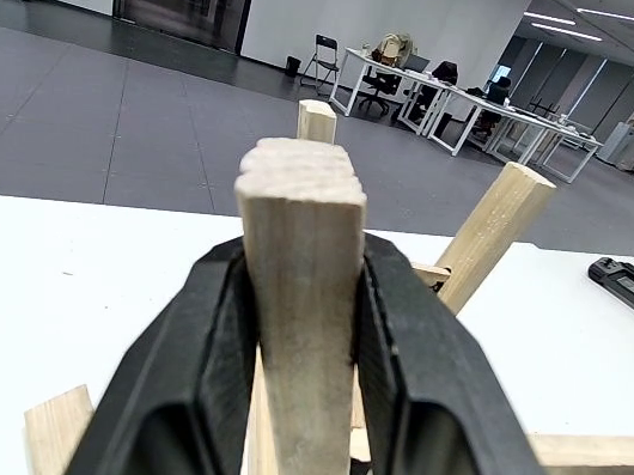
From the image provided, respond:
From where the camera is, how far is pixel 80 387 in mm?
260

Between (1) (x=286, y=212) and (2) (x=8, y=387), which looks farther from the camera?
(2) (x=8, y=387)

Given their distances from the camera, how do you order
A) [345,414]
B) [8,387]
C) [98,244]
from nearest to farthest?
[345,414] < [8,387] < [98,244]

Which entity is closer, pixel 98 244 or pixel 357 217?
pixel 357 217

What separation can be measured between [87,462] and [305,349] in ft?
0.144

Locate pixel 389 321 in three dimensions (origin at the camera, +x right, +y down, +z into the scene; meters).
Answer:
(0.012, 0.014, 0.061)

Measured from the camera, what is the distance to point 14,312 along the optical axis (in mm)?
297

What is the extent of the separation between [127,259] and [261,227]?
14.47 inches

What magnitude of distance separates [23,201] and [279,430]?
1.465 feet

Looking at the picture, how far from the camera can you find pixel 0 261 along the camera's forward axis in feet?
1.085

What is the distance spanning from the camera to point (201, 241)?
44.5 centimetres

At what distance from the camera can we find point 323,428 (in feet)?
0.309

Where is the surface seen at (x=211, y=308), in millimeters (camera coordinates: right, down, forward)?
(-18, 12, 63)

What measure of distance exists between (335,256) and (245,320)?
0.023m

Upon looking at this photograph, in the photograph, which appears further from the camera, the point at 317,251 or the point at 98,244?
the point at 98,244

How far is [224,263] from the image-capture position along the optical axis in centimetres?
7.4

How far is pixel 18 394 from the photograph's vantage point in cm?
25.0

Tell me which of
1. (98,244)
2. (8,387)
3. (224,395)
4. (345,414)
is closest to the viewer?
(224,395)

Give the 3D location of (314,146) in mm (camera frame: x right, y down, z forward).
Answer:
(-1, -22, 87)

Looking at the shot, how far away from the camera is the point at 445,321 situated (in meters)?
0.061

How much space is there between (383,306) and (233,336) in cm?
2.8

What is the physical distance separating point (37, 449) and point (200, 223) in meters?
0.291

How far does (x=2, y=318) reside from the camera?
0.949 feet
